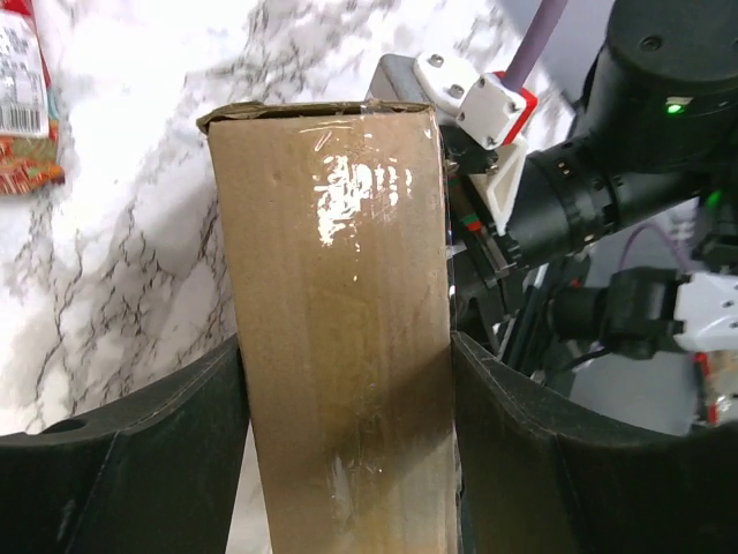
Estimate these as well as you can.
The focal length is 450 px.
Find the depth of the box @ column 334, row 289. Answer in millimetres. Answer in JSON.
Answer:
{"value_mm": 126}
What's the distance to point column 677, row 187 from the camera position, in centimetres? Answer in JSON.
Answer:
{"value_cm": 21.9}
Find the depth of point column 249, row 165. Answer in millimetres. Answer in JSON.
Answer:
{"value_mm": 113}
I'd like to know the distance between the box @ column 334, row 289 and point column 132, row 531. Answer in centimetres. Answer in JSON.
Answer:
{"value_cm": 7.2}
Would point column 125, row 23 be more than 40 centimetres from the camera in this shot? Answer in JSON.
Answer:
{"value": false}
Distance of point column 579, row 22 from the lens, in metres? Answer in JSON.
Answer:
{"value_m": 0.529}
